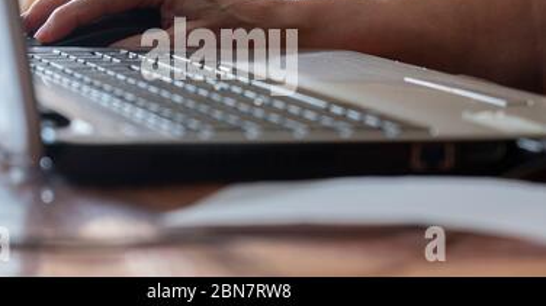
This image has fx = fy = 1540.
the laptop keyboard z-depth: 60.1 centimeters
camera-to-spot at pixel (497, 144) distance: 55.7 centimeters
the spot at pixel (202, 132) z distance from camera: 54.8 centimeters
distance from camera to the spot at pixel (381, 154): 54.8 centimeters
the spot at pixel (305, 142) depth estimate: 54.4 centimeters
